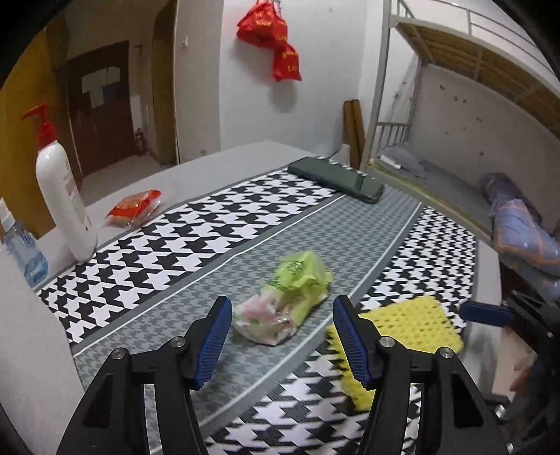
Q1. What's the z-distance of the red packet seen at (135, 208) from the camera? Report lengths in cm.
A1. around 22.7 cm

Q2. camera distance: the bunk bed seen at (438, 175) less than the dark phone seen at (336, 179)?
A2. nope

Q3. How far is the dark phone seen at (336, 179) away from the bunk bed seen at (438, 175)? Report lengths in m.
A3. around 1.558 m

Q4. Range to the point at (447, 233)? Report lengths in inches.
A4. around 10.6 in

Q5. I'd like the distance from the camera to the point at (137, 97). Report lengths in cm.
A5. around 219.7 cm

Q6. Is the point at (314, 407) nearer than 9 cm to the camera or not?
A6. nope

